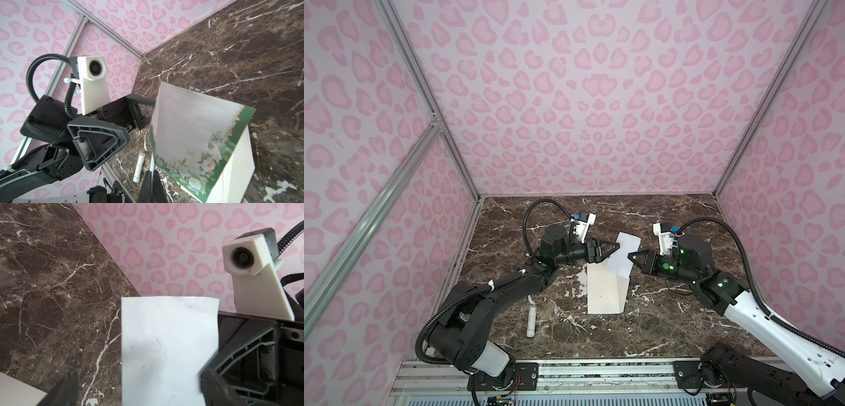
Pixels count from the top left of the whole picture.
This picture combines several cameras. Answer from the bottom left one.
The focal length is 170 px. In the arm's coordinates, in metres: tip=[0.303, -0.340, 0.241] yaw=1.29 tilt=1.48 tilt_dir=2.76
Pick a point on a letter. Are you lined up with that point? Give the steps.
Letter: pixel (167, 362)
Spot straight below the gripper: (123, 388)
Offset right in the image: about 0.020 m
Offset up in the image: about 0.016 m
Image right, in the arm's axes = (cos(yaw), sin(yaw)) = (cos(1.29), sin(1.29)) = (0.277, 0.961)
Image up, in the arm's axes = (-sin(yaw), cos(yaw)) = (-0.961, 0.277)
Move = offset right * image right + offset up * image up = 0.020 * (0.277, 0.961) + 0.016 * (-0.961, 0.277) = (-0.010, 0.024) m
Target = tip + move = (0.303, -0.340) + (-0.010, 0.024) = (0.293, -0.316) m
Distance to move = sqrt((-0.010)^2 + 0.024^2) = 0.026 m
Lined up (within 0.02 m)? 0.026 >= 0.02, so no
